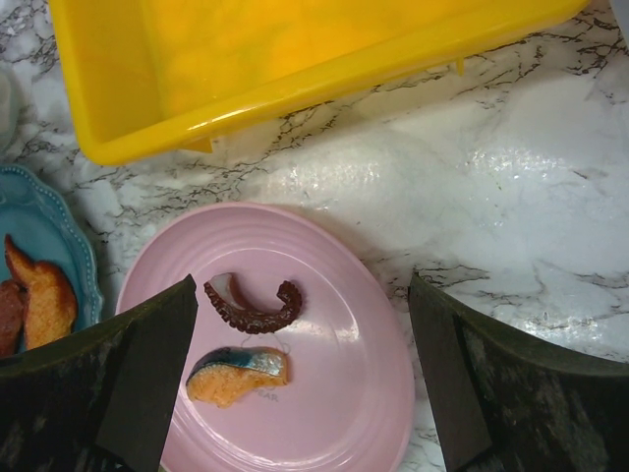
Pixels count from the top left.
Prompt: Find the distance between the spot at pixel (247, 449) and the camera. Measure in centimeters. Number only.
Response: 26.0

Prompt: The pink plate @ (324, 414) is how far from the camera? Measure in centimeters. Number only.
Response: 23.9

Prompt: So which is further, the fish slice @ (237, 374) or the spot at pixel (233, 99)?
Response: fish slice @ (237, 374)

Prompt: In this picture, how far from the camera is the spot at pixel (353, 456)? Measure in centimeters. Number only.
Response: 23.5

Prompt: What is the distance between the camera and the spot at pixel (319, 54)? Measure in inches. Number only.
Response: 8.7

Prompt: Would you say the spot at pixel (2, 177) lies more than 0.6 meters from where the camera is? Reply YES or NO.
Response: NO

